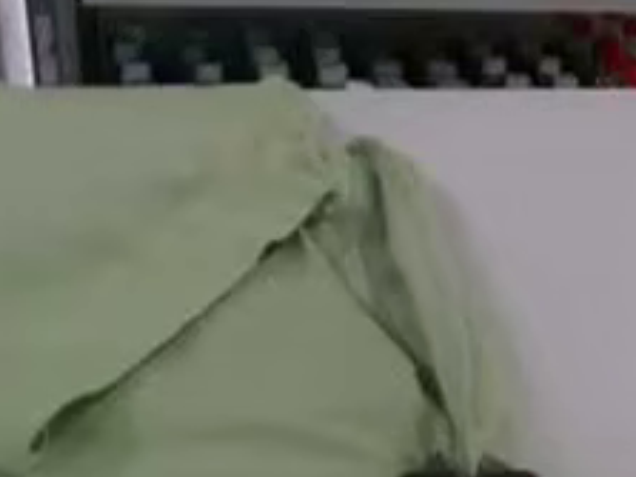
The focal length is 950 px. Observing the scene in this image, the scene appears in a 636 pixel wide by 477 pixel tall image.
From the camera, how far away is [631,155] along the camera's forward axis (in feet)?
1.373

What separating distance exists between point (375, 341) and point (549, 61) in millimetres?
989

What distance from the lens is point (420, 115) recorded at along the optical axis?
0.447m

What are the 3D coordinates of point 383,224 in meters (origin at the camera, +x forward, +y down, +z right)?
(0.325, -0.005, 0.023)

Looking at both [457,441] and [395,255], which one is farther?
[395,255]

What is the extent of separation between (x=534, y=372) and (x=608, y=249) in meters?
0.087

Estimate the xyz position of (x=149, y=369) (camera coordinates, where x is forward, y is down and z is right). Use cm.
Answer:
(27.1, 3.7, -4.6)

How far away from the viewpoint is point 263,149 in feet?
1.238

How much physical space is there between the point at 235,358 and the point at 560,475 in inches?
3.85

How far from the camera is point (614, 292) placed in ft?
1.034

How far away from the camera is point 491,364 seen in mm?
273

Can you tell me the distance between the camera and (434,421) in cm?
25.5

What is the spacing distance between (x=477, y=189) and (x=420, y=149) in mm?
42

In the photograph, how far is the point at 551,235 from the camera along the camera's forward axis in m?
0.351

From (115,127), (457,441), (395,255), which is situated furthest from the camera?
(115,127)

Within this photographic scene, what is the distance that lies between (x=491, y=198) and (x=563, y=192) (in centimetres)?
3.3

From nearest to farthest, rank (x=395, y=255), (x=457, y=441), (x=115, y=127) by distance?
(x=457, y=441), (x=395, y=255), (x=115, y=127)

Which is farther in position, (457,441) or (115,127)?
(115,127)

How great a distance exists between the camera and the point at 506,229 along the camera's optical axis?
352mm

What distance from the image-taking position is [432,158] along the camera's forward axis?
40.6cm

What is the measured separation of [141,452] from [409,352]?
0.082 meters

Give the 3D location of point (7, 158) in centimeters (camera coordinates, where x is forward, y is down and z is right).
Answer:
(37.4, -2.9, -11.4)
